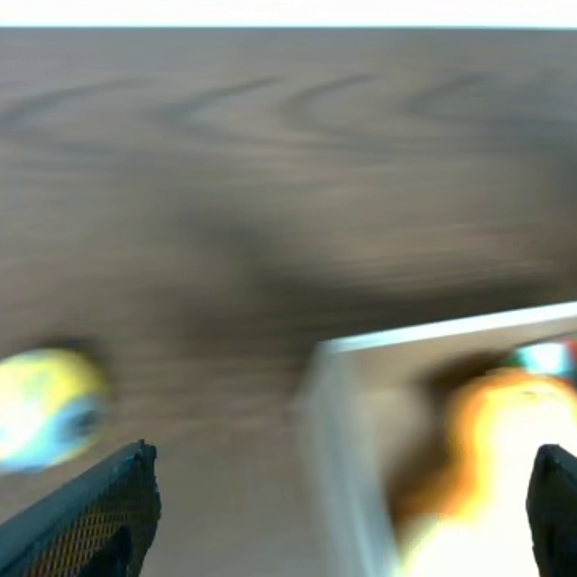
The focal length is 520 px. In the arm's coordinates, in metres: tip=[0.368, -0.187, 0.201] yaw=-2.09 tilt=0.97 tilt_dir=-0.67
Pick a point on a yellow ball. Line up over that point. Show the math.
Yellow ball: pixel (31, 403)
Spot straight below the gripper: (248, 539)
Error right in the image ≈ -0.106 m
Error up in the image ≈ 0.050 m
Image right, in the arm's axes = (cos(yaw), sin(yaw)) = (cos(-2.09), sin(-2.09)) = (-0.496, -0.868)
Image up, in the arm's axes = (-sin(yaw), cos(yaw)) = (0.868, -0.496)
Move = error right × image right + error up × image up = -0.106 × (-0.496, -0.868) + 0.050 × (0.868, -0.496) = (0.096, 0.067) m
Goal = tip + move = (0.368, -0.187) + (0.096, 0.067) = (0.464, -0.120) m
Length of the move = √(0.096² + 0.067²) = 0.117 m
Lined up before the move (within 0.02 m)? 0.117 ≥ 0.02, so no
